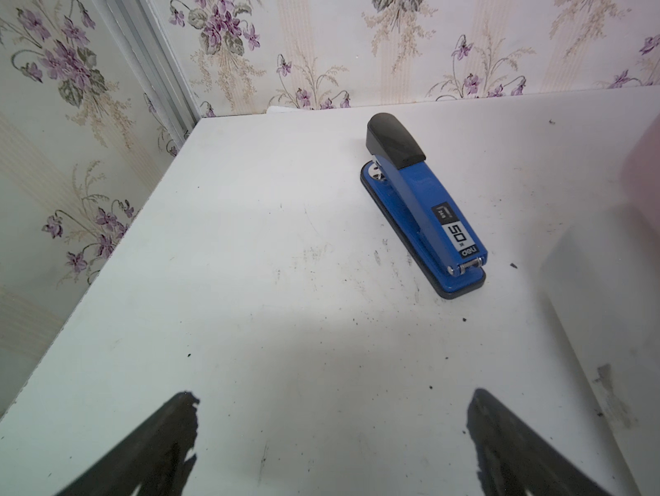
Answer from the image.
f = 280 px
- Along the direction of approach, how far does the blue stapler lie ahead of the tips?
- 5.2 in
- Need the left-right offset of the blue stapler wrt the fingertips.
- 2.3 in right
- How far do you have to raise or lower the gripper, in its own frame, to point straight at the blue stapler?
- 1.0 in up
